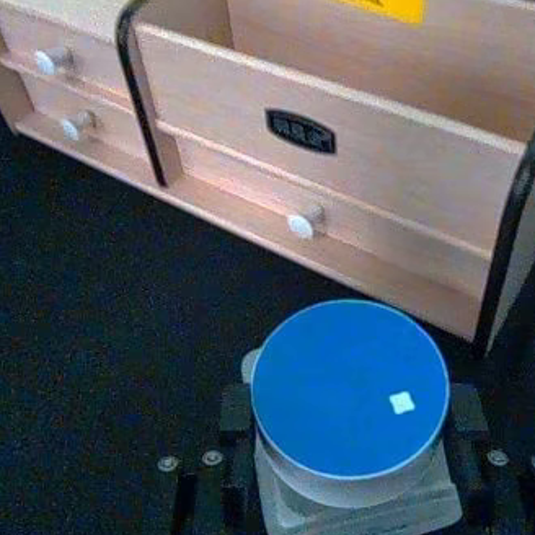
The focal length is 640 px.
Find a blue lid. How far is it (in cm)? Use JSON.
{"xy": [348, 377], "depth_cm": 14.7}
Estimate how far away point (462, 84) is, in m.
0.252
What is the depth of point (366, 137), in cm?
21.9
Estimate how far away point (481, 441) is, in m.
0.144
